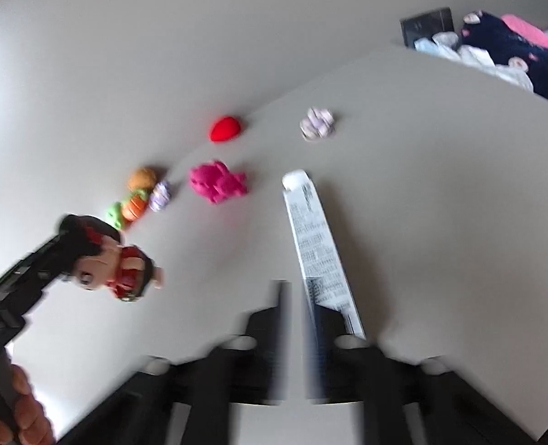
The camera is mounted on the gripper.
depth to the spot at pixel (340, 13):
35 cm
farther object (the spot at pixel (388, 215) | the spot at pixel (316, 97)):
the spot at pixel (316, 97)
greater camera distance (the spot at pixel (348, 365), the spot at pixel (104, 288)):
the spot at pixel (104, 288)
